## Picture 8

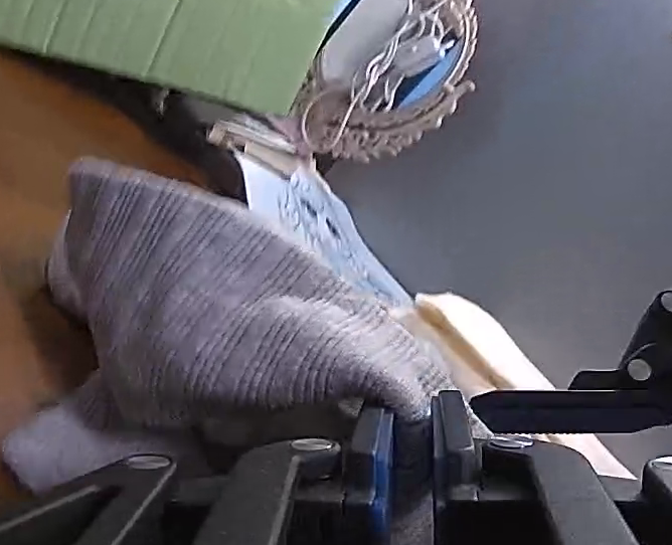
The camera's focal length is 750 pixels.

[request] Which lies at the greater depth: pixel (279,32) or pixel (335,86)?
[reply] pixel (335,86)
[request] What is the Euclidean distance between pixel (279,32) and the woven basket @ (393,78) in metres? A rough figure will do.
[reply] 0.16
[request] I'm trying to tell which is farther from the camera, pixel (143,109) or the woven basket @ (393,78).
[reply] woven basket @ (393,78)
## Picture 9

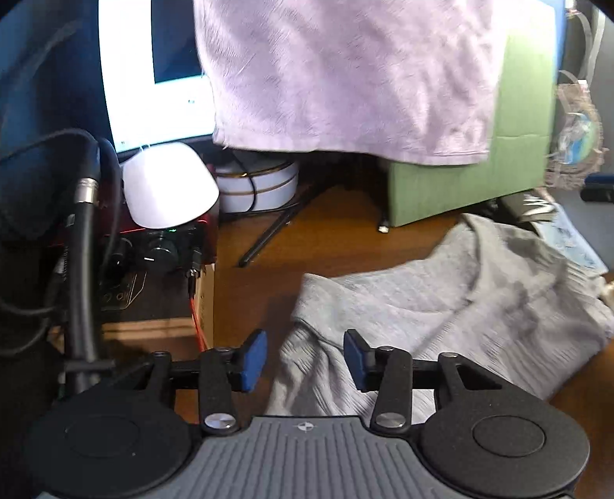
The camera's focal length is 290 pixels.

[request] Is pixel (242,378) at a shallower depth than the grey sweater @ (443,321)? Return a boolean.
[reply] True
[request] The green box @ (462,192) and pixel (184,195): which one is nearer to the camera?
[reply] pixel (184,195)
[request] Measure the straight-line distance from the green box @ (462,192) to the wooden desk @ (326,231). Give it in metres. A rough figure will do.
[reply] 0.18
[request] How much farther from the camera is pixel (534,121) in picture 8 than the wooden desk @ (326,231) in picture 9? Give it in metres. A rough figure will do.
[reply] 0.35
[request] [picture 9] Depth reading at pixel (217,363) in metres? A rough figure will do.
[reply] 0.09
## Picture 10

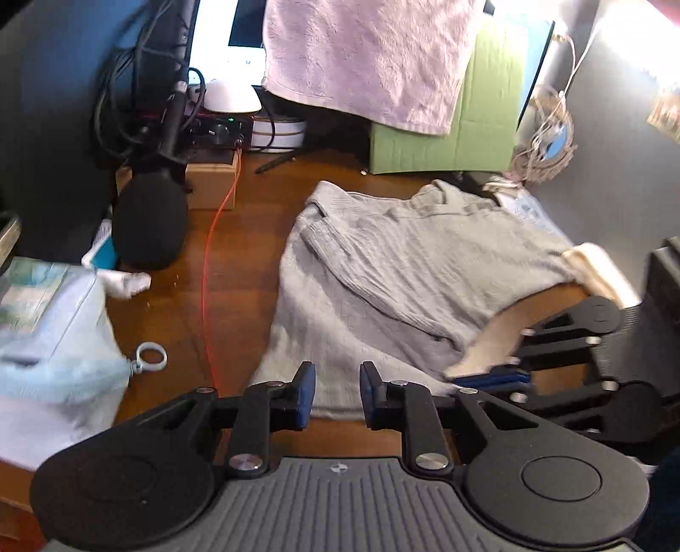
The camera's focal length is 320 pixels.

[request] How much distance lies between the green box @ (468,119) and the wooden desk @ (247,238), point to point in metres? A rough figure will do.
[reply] 0.42
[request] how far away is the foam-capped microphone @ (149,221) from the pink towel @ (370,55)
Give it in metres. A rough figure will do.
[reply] 0.35
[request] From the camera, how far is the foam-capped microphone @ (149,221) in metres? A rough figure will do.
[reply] 0.20
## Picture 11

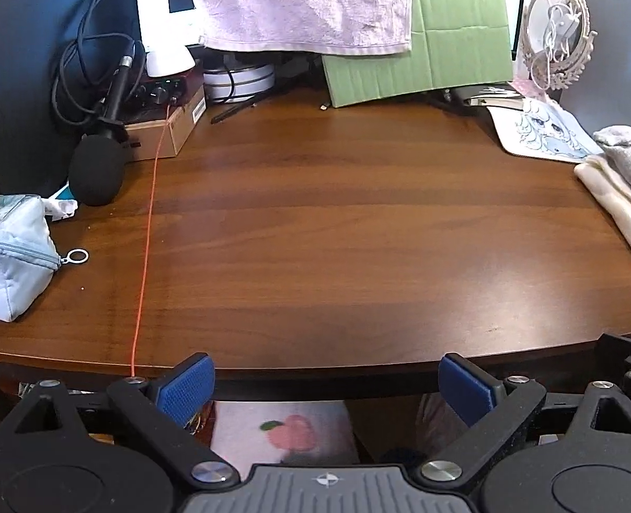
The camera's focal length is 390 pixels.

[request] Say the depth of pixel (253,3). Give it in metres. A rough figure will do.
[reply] 0.46
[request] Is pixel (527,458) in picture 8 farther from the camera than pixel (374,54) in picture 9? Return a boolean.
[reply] False
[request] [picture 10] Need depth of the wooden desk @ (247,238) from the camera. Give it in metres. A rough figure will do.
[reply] 0.29
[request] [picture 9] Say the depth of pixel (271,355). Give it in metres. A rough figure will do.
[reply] 0.21
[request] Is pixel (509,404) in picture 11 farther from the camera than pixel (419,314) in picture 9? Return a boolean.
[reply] False
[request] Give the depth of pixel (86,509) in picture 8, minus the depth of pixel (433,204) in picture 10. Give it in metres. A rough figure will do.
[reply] -0.32
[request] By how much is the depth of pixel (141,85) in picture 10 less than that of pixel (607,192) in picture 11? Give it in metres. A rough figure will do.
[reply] 0.14
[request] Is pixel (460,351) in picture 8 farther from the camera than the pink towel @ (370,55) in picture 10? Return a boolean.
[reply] True
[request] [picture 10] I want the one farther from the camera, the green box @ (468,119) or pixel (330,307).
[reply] green box @ (468,119)
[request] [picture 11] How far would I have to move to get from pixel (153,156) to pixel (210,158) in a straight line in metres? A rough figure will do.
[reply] 0.08
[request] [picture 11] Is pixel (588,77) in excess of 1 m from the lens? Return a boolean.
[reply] False
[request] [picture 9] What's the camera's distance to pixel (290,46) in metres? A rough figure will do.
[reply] 0.20
